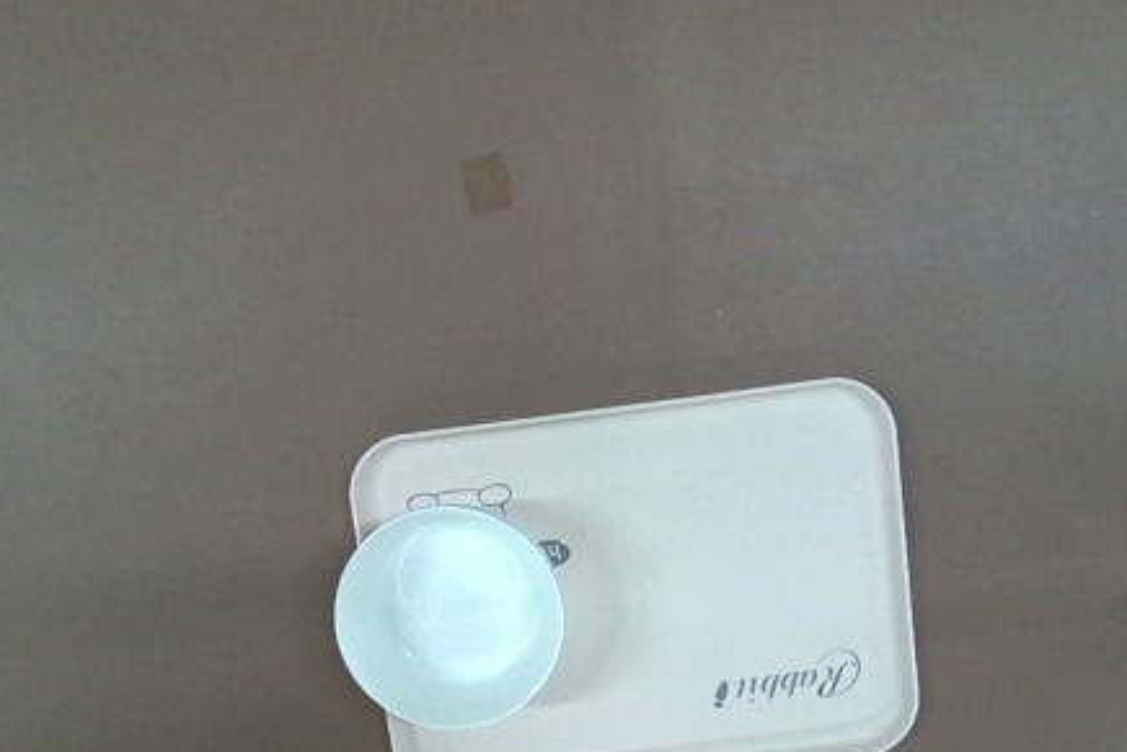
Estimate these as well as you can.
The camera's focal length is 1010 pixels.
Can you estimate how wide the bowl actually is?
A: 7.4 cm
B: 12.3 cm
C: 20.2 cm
B
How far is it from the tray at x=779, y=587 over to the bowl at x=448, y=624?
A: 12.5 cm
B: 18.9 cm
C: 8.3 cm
B
